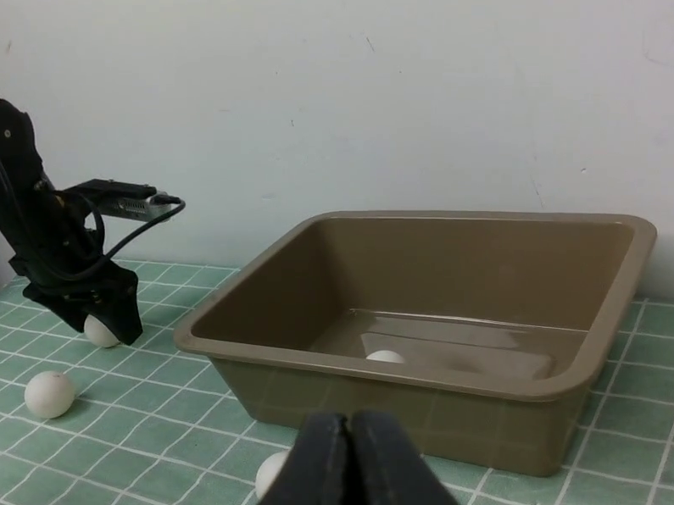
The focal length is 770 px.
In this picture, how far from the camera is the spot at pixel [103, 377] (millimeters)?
742 millimeters
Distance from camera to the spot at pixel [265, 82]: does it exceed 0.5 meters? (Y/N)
Y
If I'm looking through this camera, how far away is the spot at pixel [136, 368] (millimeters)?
743 millimeters
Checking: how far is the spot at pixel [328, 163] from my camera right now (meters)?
0.737 meters
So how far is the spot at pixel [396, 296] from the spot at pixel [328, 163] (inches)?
5.7 inches
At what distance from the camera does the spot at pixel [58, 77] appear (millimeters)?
862 millimeters
